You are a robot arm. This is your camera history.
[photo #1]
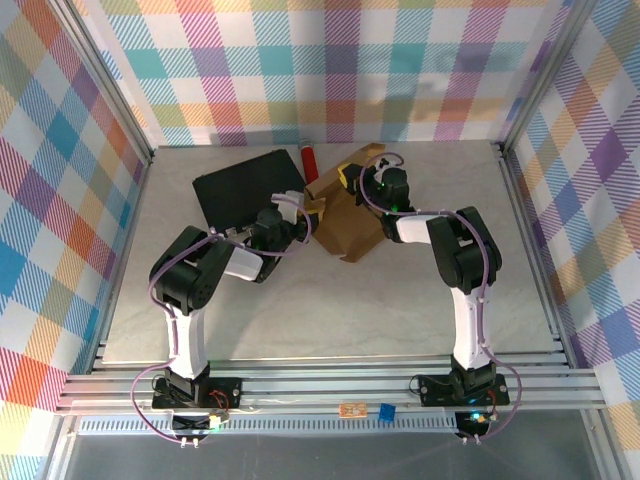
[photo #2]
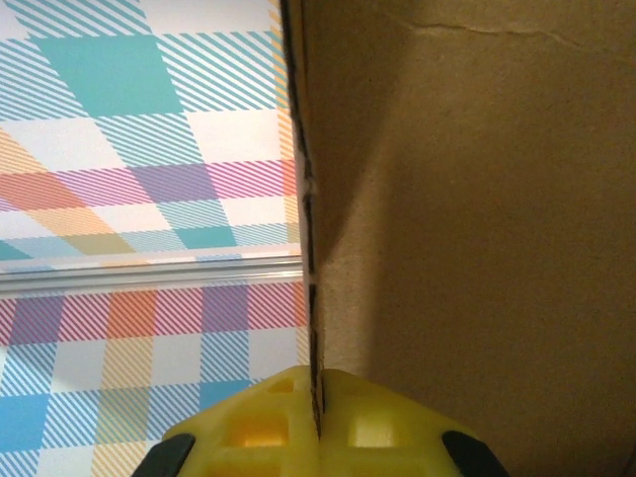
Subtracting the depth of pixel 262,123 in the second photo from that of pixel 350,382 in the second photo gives -31 centimetres.
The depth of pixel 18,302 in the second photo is 74 centimetres.
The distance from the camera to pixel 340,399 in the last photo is 8 centimetres.
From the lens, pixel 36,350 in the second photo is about 71 centimetres away.
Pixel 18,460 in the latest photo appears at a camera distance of 64 centimetres.
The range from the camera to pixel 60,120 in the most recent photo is 37 centimetres.
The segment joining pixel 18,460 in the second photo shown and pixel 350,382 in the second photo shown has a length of 82 centimetres.
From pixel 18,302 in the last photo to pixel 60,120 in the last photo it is 54 centimetres.
